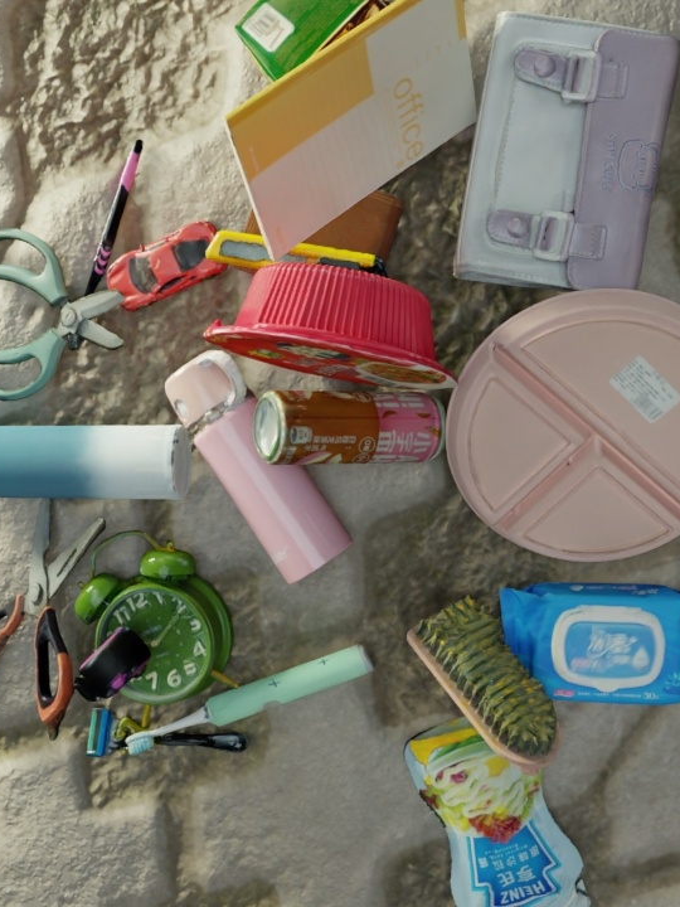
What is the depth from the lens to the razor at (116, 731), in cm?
101.0
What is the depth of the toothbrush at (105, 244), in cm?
98.8
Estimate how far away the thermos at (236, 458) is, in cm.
94.7
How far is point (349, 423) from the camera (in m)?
0.880
